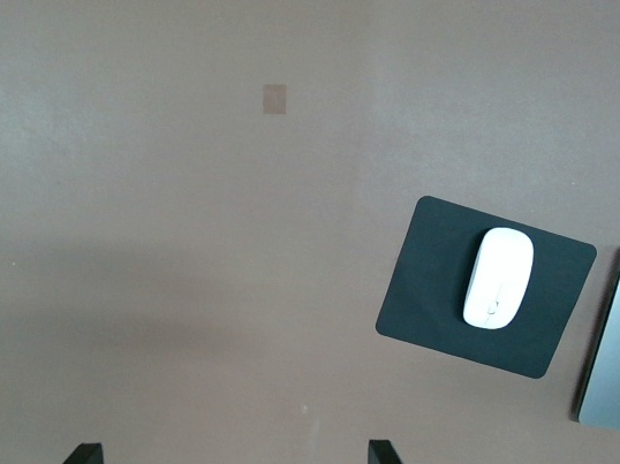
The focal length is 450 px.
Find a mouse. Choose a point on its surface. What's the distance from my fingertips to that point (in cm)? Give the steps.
Where the fingertips would meet: at (238, 450), depth ≈ 16.4 cm
Mouse: at (497, 295), depth ≈ 47.6 cm
Forward = object depth − fingertip depth = 47.6 − 16.4 = 31.2 cm
Right of the fingertips ≈ 25.7 cm
Down from the fingertips ≈ -4.7 cm
Straight-line distance = √(forward² + right² + down²) = √(31.2² + 25.7² + (-4.7)²) = 40.7 cm
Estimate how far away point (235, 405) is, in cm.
53.3
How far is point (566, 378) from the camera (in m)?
0.51
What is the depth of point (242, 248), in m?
0.50
